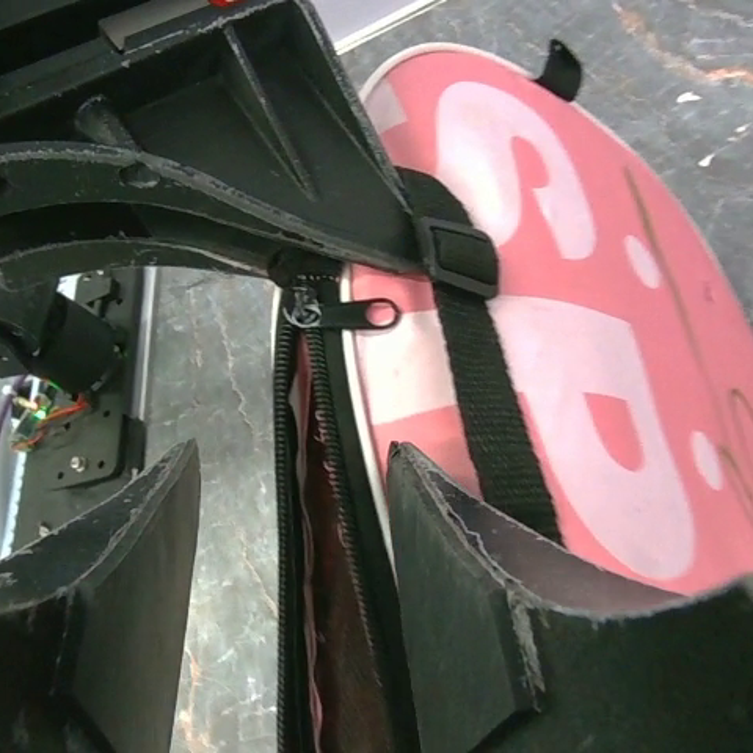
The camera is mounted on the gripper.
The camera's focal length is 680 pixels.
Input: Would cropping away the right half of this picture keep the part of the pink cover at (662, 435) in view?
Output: no
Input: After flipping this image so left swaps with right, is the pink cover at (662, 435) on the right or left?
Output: left
